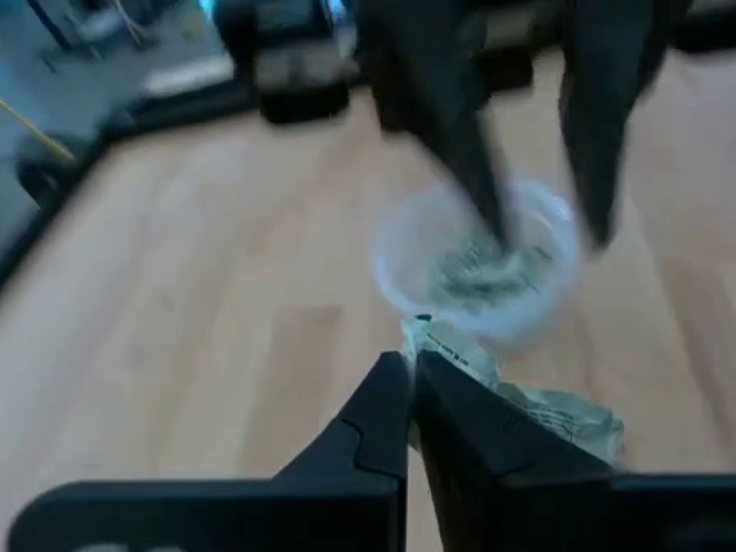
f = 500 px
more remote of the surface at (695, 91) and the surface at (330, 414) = surface at (695, 91)
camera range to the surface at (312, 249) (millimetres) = 377
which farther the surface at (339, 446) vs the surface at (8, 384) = surface at (8, 384)
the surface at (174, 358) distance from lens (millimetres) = 339
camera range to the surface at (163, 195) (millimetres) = 494
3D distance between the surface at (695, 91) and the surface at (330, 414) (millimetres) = 364
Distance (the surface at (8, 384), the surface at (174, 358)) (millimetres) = 144
